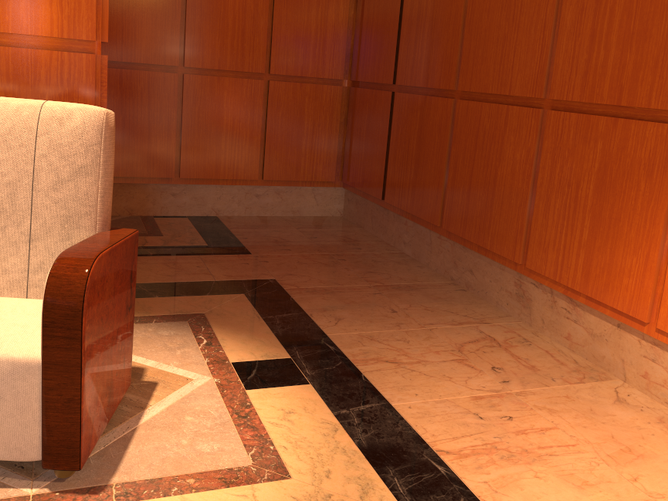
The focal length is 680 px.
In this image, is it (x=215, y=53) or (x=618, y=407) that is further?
(x=215, y=53)

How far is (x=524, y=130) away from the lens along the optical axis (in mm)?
3267

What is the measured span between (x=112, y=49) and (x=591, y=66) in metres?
3.19

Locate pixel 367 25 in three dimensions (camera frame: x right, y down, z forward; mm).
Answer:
(249, -1652, 4927)

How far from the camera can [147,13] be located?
460 cm

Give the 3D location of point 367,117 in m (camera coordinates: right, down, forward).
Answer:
(0.25, -0.97, 4.96)

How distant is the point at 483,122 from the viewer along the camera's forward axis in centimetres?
359

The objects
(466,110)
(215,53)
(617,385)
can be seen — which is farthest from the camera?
(215,53)

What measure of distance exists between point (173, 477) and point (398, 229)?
297 centimetres

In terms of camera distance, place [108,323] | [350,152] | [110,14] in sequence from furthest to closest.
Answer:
[350,152] > [110,14] > [108,323]

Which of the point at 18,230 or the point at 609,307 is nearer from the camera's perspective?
the point at 18,230

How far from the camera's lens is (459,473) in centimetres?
206

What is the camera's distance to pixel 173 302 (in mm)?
3276

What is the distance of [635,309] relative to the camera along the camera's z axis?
8.74ft

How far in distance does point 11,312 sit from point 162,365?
75cm

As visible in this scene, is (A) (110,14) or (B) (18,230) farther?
(A) (110,14)

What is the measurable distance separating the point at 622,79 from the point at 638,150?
0.30 meters

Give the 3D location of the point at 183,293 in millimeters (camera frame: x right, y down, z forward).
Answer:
(-745, 212, 3407)

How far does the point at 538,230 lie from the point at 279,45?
8.73ft

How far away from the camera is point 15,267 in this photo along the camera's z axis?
210 cm

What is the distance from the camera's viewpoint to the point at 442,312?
11.3 feet

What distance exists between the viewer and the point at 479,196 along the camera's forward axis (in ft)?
11.9

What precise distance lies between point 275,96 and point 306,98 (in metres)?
0.24
